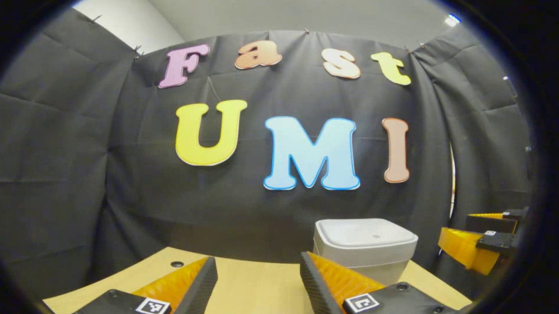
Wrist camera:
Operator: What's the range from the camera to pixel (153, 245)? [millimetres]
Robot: 765 millimetres
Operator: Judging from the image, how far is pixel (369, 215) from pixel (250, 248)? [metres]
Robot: 0.585 metres
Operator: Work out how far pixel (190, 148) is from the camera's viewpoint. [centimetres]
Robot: 83.2 centimetres
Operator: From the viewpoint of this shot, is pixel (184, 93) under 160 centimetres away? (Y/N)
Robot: Y
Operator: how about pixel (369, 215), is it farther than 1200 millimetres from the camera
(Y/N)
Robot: N
